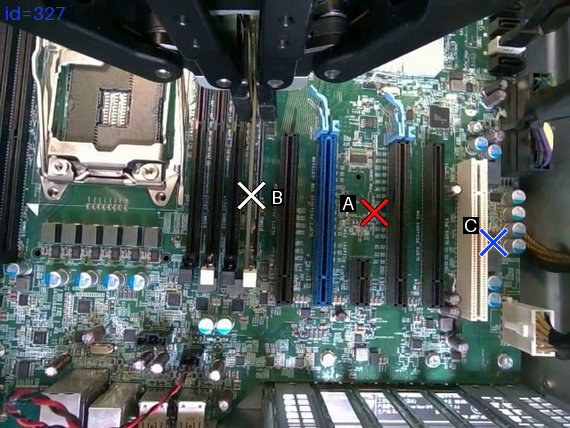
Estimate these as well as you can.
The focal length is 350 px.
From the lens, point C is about 7.8 inches away.
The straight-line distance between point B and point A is 2.7 inches.
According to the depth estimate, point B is 7.3 inches from the camera.
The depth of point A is 7.7 inches.
